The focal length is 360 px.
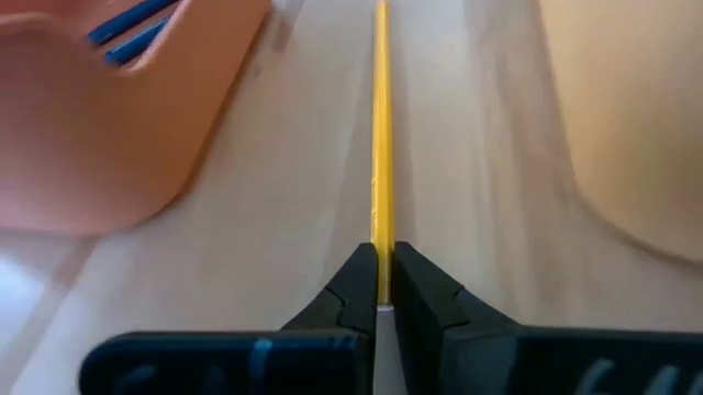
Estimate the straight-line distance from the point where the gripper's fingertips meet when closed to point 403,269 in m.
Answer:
0.025

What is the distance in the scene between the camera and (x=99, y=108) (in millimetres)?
89

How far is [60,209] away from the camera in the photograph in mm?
111

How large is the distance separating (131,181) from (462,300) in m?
0.105

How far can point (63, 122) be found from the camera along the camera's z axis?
0.280 ft

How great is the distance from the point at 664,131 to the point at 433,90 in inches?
3.28

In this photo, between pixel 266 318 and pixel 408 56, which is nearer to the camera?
pixel 266 318

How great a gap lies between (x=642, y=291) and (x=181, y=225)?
0.482 feet

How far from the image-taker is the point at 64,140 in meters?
0.090

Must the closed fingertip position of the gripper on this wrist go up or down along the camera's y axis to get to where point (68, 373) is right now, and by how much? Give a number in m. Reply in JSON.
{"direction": "down", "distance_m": 0.033}

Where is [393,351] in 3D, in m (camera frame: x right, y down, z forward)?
(0.011, 0.042, 0.098)

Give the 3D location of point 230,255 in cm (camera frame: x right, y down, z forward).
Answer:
(-4.2, 1.8, 12.0)

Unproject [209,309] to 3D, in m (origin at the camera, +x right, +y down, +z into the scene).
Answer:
(-0.045, 0.034, 0.110)

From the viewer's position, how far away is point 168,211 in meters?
0.133

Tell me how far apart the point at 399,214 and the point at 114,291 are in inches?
3.90

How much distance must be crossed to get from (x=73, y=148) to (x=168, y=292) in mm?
51

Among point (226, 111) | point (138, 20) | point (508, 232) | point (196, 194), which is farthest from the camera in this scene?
point (138, 20)

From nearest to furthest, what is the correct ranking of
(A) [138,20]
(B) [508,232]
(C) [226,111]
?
1. (B) [508,232]
2. (C) [226,111]
3. (A) [138,20]

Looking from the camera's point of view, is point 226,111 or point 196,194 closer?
point 196,194

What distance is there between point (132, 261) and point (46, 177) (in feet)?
0.128

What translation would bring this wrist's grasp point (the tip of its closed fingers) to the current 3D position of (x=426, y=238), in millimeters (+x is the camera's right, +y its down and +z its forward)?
(13, -7, 5)

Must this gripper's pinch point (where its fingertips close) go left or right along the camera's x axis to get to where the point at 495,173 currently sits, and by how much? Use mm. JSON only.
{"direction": "right", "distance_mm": 39}

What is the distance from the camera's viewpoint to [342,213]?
0.405 ft

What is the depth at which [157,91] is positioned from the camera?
10.5cm

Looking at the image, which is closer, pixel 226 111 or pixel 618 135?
pixel 618 135

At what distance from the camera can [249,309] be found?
0.358 feet

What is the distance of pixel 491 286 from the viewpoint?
0.340 feet
